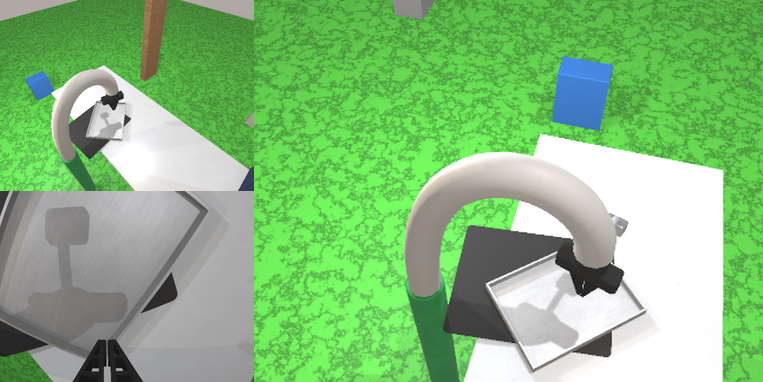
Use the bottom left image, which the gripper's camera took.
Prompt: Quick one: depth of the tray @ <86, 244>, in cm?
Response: 22.4 cm

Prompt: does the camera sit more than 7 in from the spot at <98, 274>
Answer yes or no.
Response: Yes

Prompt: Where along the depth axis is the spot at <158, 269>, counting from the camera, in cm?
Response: 24.9 cm

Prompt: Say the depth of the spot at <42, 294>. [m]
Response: 0.249 m

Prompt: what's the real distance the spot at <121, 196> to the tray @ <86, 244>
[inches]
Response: 2.9 in

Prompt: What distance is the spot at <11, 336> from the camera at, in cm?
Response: 28.4 cm

